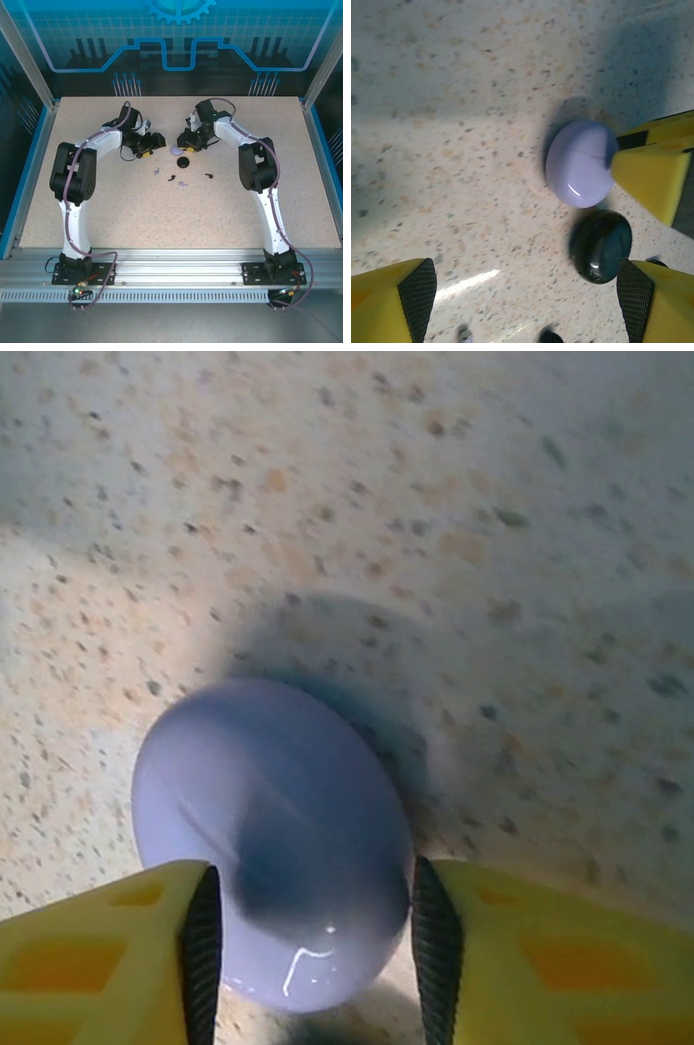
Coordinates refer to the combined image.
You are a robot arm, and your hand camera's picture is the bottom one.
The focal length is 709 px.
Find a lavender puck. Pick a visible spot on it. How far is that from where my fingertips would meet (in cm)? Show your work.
Where the fingertips would meet: pixel (315, 892), depth ≈ 9.3 cm
Lavender puck: pixel (265, 831), depth ≈ 9.2 cm
Forward = object depth - fingertip depth = 9.2 - 9.3 = -0.1 cm
Right of the fingertips ≈ -0.7 cm
Down from the fingertips ≈ -0.8 cm
Distance = sqrt(forward^2 + right^2 + down^2) = sqrt((-0.1)^2 + (-0.7)^2 + (-0.8)^2) = 1.1 cm
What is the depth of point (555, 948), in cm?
6.8
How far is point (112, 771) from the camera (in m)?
0.148
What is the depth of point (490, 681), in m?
0.090
